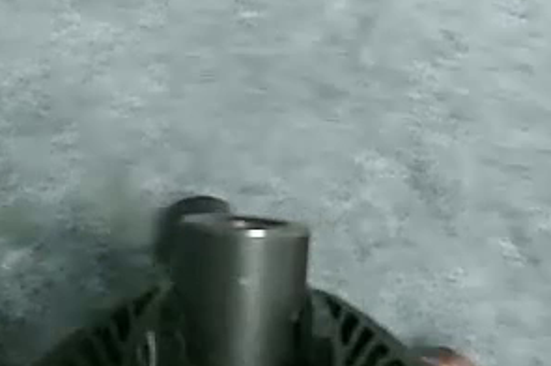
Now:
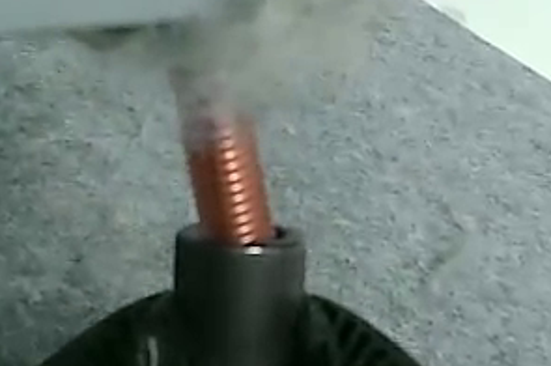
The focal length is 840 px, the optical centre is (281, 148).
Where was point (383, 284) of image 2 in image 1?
[304, 70]
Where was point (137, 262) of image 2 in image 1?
[10, 127]
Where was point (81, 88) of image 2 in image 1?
out of view
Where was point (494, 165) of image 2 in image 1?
out of view
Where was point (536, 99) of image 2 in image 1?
out of view
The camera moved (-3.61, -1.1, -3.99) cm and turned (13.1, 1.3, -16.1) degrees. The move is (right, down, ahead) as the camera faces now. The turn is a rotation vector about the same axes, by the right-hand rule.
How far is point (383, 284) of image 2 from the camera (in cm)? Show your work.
In image 1: (304, 70)
Lens distortion: small
Without the rotation = (304, 70) rotated by (-13.1, -1.3, 16.1) degrees = (279, 267)
Shift in x = 279 - 383 = -104 px
Pixels from centre = 279 - 281 = -2 px
Depth = (focal length × move right - pixels from centre × move ahead) / shift = (840 × (-3.61) - (-2) × (-3.99)) / (-104) = (-3032.4 - 7.98) / (-104) = -3040.38 / (-104) = 29.2 cm
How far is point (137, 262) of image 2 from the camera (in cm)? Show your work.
In image 1: (10, 127)
Lens distortion: small
Without the rotation = (10, 127) rotated by (-13.1, -1.3, 16.1) degrees = (-24, 240)
Shift in x = -24 - 137 = -161 px
Pixels from centre = -24 - 281 = -305 px
Depth = (focal length × move right - pixels from centre × move ahead) / shift = (840 × (-3.61) - (-305) × (-3.99)) / (-161) = (-3032.4 - 1216.95) / (-161) = -4249.35 / (-161) = 26.4 cm
